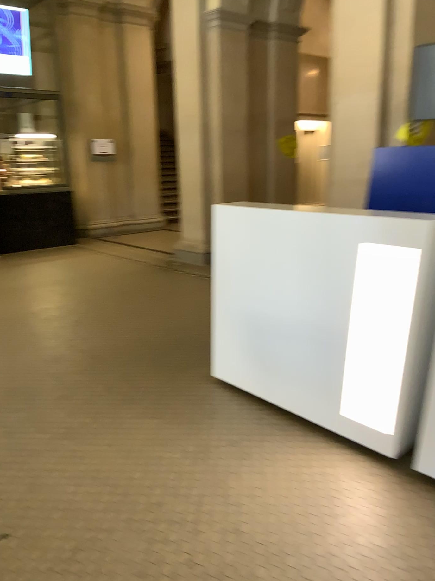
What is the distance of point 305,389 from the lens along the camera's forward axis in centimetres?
273

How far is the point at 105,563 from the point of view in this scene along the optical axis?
72.9 inches

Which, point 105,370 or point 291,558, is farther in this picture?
point 105,370

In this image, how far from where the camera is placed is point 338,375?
8.26ft

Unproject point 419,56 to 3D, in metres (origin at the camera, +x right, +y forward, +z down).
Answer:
(1.52, 3.78, -1.75)

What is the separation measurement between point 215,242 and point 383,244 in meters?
1.10

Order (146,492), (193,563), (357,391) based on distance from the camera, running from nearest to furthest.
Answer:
(193,563) < (146,492) < (357,391)

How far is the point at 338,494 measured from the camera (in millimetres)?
2190

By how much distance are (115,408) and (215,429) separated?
2.11ft

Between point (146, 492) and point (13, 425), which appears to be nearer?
point (146, 492)

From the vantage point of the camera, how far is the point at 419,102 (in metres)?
3.80

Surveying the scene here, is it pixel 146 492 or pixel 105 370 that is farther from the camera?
pixel 105 370

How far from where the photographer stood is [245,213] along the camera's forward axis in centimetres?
275

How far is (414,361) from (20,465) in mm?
1910

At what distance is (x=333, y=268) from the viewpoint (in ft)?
7.84

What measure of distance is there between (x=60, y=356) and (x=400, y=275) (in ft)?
8.61

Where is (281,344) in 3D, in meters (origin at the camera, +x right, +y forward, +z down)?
(0.35, 2.78, 0.30)

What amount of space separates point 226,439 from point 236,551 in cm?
77

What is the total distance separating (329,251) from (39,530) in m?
1.72

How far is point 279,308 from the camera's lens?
107 inches

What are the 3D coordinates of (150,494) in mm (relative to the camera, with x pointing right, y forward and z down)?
(-291, 2225, 893)

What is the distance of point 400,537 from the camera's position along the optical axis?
76.5 inches

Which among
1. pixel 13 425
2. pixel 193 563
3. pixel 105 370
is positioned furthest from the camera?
pixel 105 370
